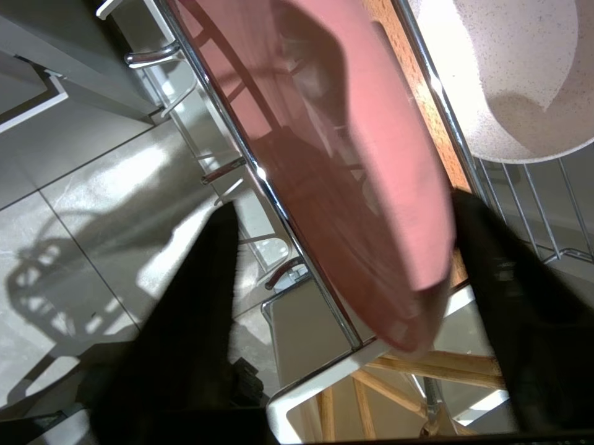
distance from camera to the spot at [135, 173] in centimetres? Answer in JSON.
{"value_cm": 72.4}

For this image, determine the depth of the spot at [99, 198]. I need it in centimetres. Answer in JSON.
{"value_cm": 72.1}

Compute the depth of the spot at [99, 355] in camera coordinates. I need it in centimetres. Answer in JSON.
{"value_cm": 74.4}

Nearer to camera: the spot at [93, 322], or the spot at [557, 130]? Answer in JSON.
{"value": "spot at [557, 130]"}

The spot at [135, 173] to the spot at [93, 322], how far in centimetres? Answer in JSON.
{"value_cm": 27.7}

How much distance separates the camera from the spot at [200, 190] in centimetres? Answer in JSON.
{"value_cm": 74.3}

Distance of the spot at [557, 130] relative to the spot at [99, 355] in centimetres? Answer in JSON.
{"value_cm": 78.8}

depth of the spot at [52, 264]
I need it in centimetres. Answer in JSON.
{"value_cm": 72.5}

